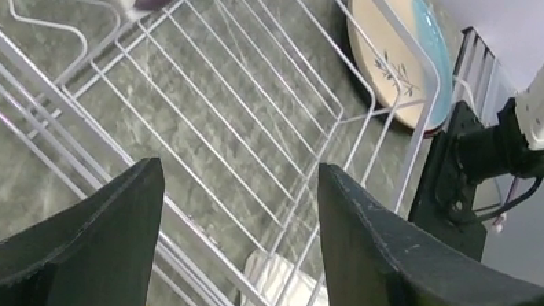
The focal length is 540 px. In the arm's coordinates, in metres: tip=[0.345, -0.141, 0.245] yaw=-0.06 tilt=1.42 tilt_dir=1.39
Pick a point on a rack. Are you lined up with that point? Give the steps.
Rack: at (227, 85)
Spot straight below the gripper: (3, 287)
Offset right in the image: about 0.150 m
Offset up in the image: about 0.193 m
Image right, in the arm's axes = (cos(yaw), sin(yaw)) = (cos(-0.06), sin(-0.06)) = (0.998, -0.060)
Image up, in the arm's axes = (-sin(yaw), cos(yaw)) = (0.060, 0.998)
Move = offset right * image right + offset up * image up = 0.150 * (0.998, -0.060) + 0.193 * (0.060, 0.998) = (0.161, 0.184) m
Goal = tip + move = (0.345, -0.141) + (0.161, 0.184) = (0.506, 0.043) m
Length of the move = sqrt(0.161^2 + 0.184^2) = 0.244 m
Lined up (within 0.02 m)? 0.244 >= 0.02, so no
